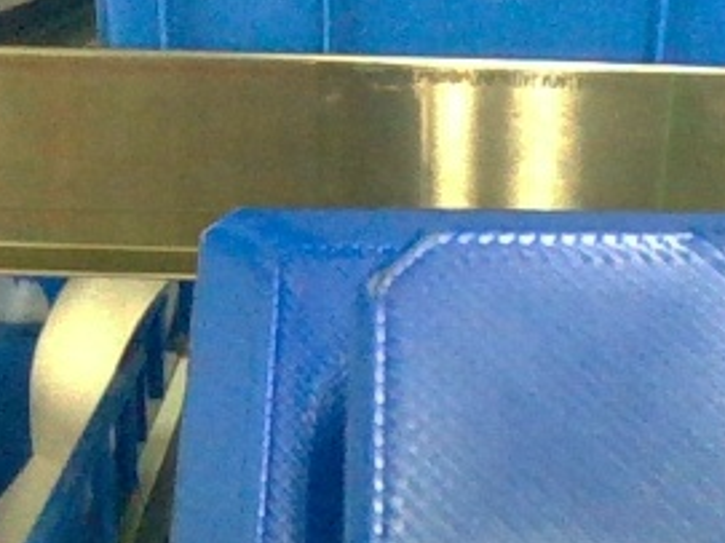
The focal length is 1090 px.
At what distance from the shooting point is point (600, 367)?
0.206ft

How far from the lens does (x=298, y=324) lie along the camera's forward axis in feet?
0.219

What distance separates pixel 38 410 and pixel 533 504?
107.8 cm

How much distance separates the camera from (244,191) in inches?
17.66

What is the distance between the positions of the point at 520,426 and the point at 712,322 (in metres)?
0.014

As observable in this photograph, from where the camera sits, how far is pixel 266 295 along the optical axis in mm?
67

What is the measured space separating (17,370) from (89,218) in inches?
27.25

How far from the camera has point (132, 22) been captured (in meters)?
0.437

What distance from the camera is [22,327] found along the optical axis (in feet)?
3.694

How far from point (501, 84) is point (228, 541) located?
381mm

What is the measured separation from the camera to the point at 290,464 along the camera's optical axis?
65 millimetres

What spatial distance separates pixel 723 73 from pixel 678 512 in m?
0.400

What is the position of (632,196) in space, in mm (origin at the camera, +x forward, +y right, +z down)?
(448, 112, -31)

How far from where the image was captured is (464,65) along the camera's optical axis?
1.400 ft

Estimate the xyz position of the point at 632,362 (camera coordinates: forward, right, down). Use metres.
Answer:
(0.063, 0.016, 0.005)

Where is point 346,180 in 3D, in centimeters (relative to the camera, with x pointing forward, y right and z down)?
(44.5, -0.6, -3.7)

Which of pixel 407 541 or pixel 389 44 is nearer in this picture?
pixel 407 541

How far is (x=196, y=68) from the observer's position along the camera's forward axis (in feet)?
1.409

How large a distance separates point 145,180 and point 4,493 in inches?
30.93
